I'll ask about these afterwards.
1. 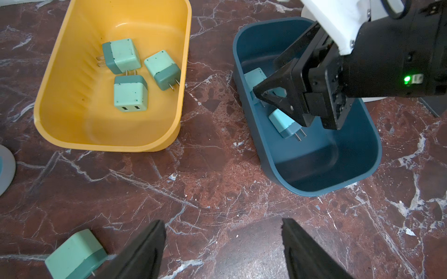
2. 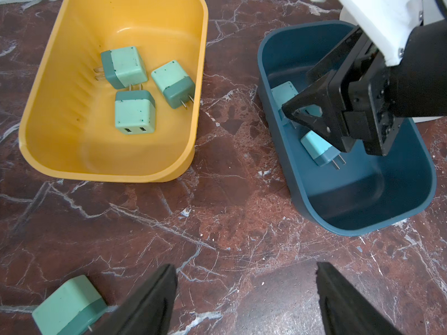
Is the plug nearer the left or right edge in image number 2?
Left.

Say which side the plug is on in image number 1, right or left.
Left.

